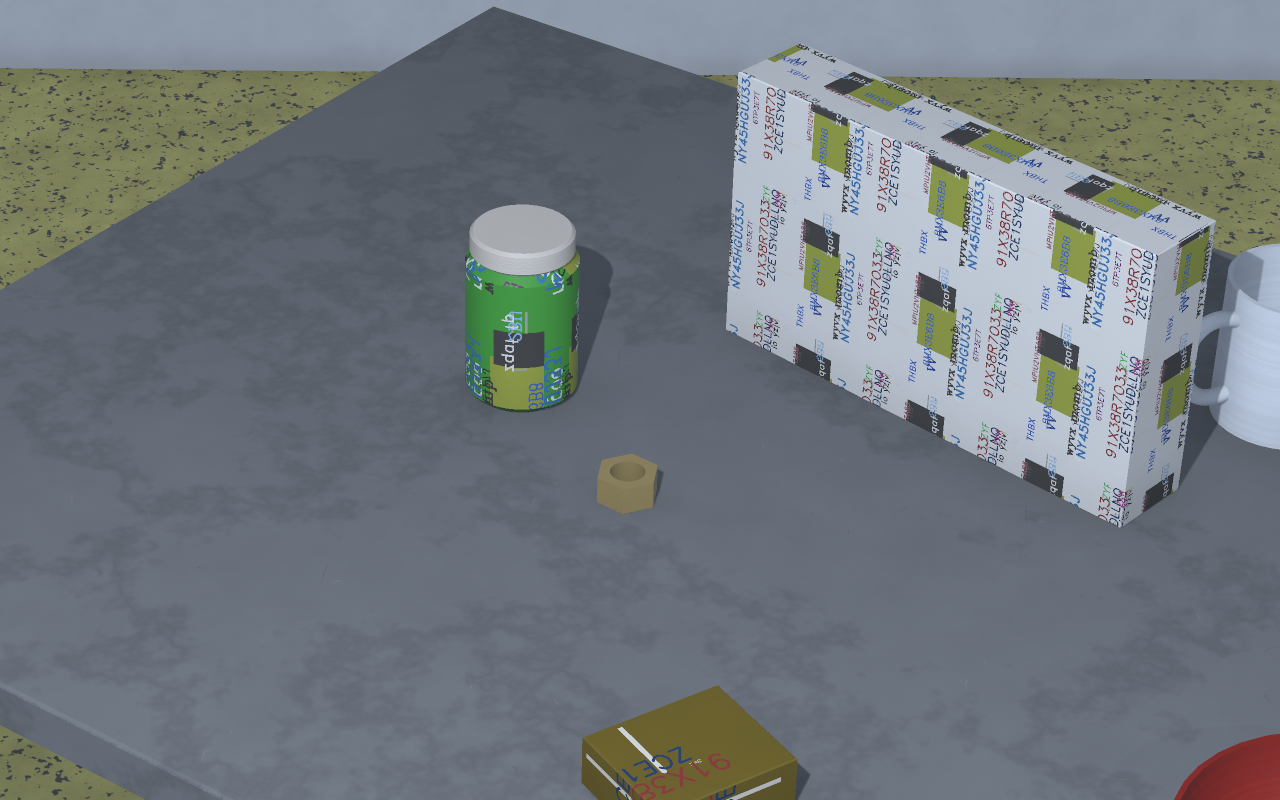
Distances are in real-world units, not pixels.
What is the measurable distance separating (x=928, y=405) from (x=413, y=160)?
0.453m

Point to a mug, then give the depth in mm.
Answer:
(1247, 350), 1859 mm

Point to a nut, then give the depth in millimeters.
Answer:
(627,483), 1801 millimeters

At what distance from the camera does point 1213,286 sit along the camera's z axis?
2.037 metres

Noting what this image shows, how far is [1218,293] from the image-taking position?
203.0 cm

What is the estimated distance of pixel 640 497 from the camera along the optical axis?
1.804m

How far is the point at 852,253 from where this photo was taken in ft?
6.138

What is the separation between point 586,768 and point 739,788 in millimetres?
82

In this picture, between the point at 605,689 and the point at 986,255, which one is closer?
the point at 605,689

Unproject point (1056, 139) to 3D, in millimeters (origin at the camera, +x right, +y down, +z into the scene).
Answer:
(493, -309, 3782)

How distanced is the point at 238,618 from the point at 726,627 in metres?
0.262

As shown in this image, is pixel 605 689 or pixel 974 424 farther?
pixel 974 424

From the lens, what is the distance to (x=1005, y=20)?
3.873m

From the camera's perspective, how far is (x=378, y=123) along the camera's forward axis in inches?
86.33

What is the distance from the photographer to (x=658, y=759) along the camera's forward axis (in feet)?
5.166

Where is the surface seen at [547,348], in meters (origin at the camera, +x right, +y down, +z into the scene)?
(-0.054, -0.030, 1.864)

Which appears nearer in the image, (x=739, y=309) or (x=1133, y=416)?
(x=1133, y=416)

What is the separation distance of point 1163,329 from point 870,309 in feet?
0.655

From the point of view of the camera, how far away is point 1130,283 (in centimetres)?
173.0
